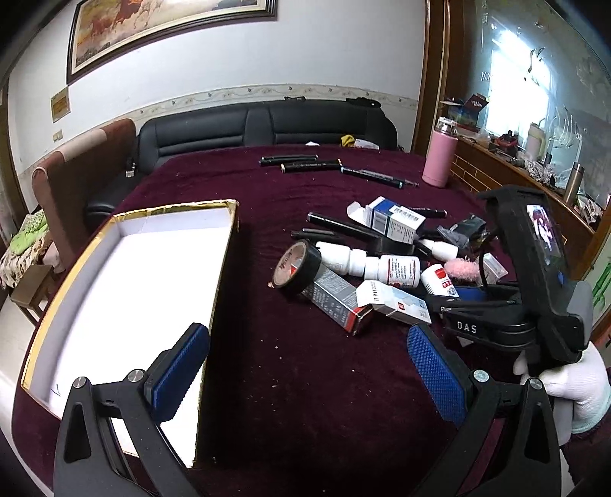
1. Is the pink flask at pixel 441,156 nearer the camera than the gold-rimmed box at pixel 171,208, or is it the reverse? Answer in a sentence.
Between the gold-rimmed box at pixel 171,208 and the pink flask at pixel 441,156, the nearer to the camera turns out to be the gold-rimmed box.
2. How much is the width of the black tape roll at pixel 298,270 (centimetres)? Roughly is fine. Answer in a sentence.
To grasp the black tape roll at pixel 298,270, the gripper must open about 6 centimetres.
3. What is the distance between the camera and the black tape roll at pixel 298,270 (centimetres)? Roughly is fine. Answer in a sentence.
The black tape roll at pixel 298,270 appears at a camera distance of 23 centimetres.
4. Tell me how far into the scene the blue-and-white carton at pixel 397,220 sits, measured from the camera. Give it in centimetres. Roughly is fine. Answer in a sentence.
The distance from the camera to the blue-and-white carton at pixel 397,220 is 30 centimetres.
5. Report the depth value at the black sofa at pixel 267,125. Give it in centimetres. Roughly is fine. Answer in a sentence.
The black sofa at pixel 267,125 sits 129 centimetres from the camera.
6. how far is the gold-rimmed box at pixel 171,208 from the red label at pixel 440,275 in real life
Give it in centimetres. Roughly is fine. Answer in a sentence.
The red label at pixel 440,275 and the gold-rimmed box at pixel 171,208 sit about 39 centimetres from each other.
